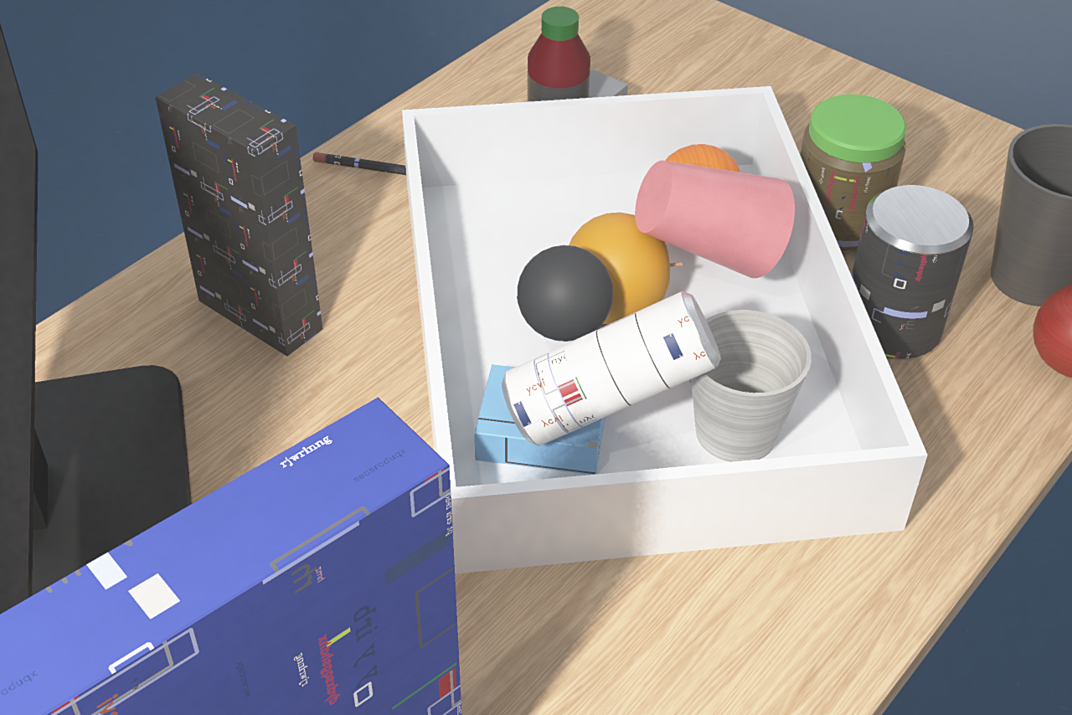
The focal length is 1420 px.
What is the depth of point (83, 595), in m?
0.53
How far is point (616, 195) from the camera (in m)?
1.17
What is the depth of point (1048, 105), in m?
2.83
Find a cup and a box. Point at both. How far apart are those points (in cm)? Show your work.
Cup: pixel (718, 214), depth ≈ 98.6 cm
Box: pixel (243, 211), depth ≈ 95.7 cm
Offset across the image ≈ 32.4 cm
Depth offset = 98.6 − 95.7 = 2.9 cm
Straight-line distance = √(offset across the image² + depth offset²) = √(32.4² + 2.9²) = 32.5 cm
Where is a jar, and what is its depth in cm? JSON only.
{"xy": [852, 158], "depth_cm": 105.9}
